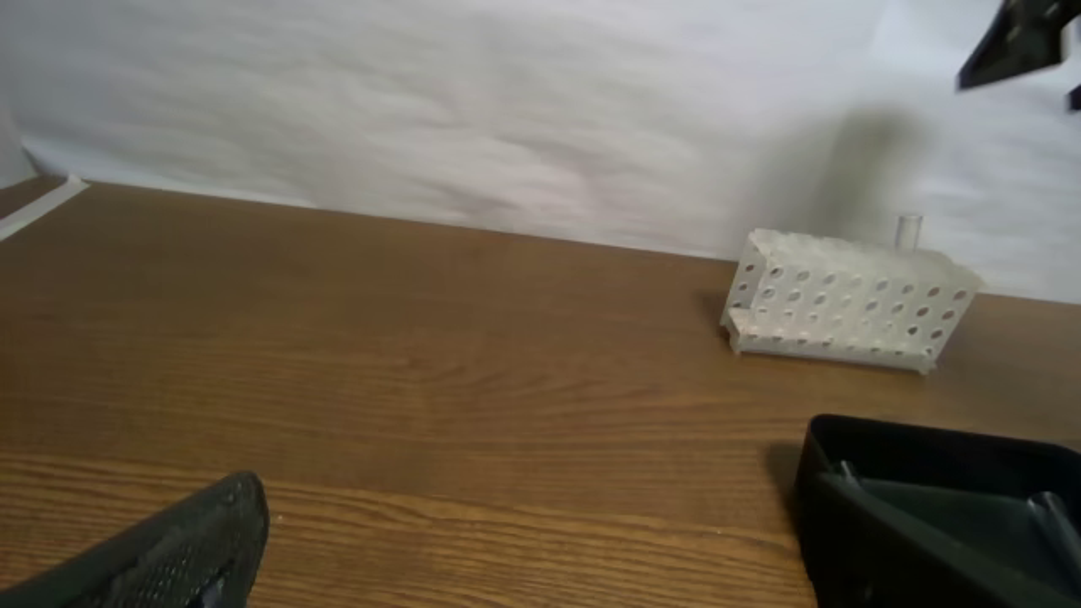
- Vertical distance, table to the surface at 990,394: 0.0 inches
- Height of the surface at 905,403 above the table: 0.0 inches
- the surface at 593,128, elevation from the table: 5.1 inches
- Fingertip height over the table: 6.8 inches
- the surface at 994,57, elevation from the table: 9.7 inches
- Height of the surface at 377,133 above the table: 3.8 inches
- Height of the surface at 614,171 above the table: 3.5 inches
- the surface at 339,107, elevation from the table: 4.7 inches
